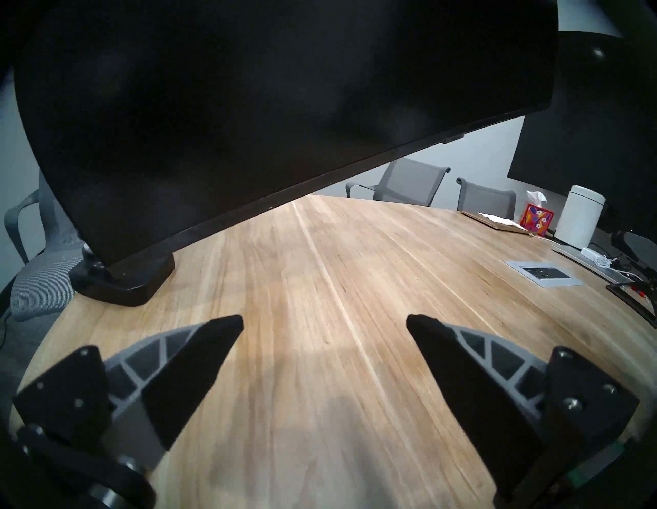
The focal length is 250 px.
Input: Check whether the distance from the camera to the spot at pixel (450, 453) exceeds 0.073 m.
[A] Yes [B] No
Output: A
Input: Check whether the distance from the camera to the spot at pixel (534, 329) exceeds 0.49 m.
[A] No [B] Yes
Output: A
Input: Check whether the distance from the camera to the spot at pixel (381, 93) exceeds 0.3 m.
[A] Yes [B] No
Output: B
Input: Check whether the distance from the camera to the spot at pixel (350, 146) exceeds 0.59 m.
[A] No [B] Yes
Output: A
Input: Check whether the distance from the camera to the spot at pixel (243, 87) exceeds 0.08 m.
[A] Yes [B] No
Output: A
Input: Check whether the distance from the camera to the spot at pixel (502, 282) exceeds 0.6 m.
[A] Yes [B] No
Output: B
